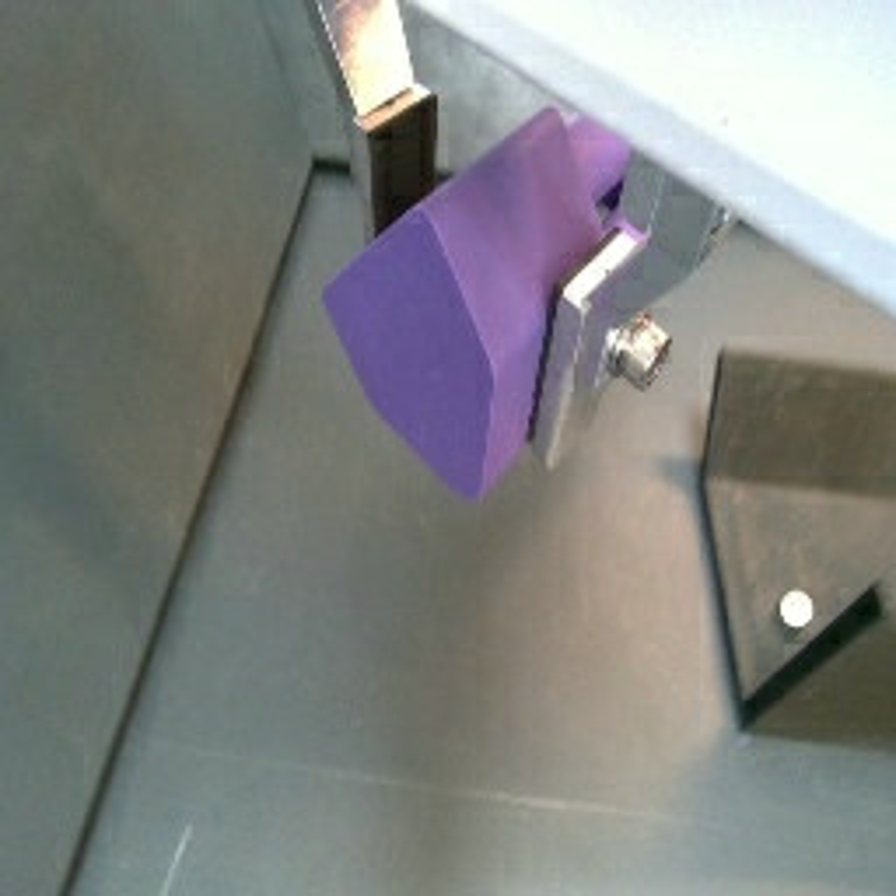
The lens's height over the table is 193 millimeters.
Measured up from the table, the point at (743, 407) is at 25 millimeters.
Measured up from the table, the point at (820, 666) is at 47 millimeters.
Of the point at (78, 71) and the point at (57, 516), the point at (57, 516) is lower.
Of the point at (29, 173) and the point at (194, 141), the point at (194, 141) is lower.
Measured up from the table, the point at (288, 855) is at 0 millimeters.
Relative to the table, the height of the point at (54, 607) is 31 millimeters.
